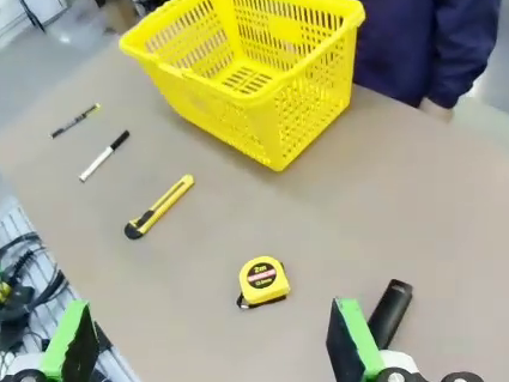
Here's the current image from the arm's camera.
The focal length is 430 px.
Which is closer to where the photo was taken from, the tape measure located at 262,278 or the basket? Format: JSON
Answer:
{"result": "tape measure"}
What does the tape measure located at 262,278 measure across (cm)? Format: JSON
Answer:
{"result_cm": 6.0}
